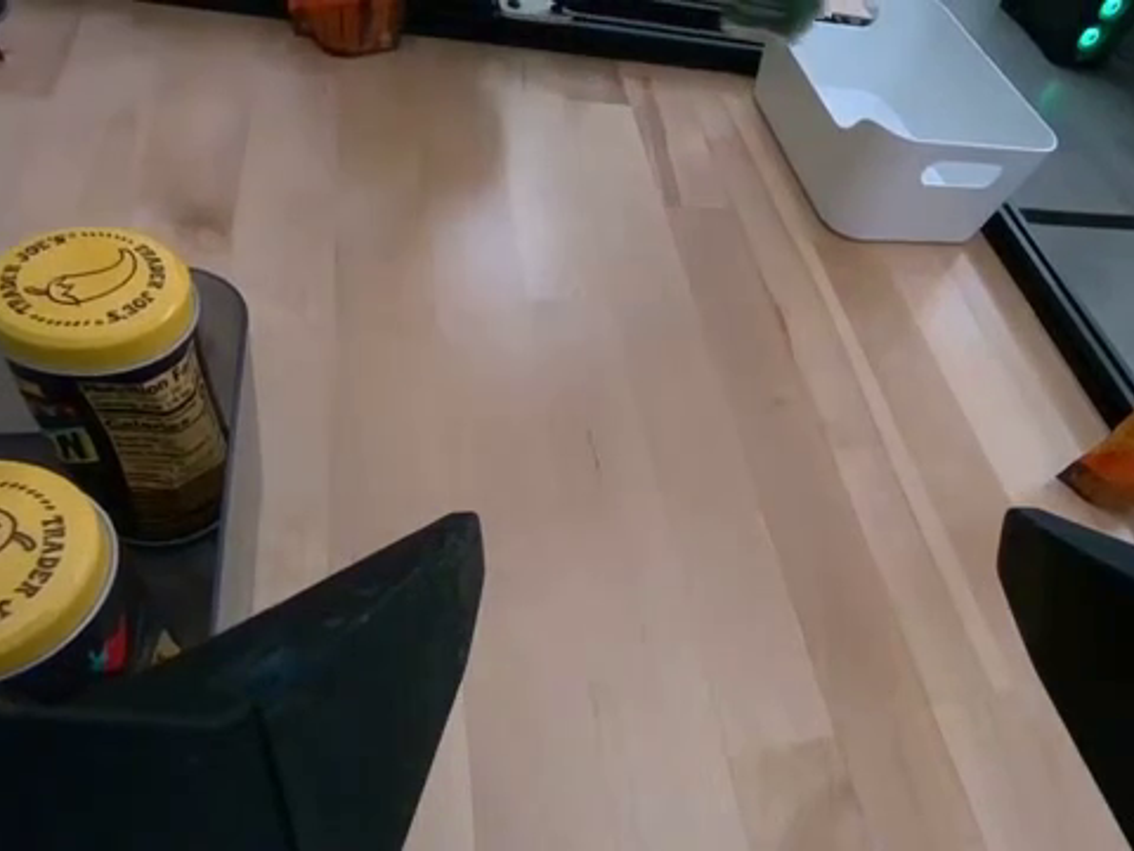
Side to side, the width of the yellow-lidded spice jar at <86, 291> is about 0.05m.
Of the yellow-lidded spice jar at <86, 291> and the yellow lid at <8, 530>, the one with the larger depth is the yellow-lidded spice jar.
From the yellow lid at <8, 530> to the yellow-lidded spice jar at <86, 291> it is 0.07m.
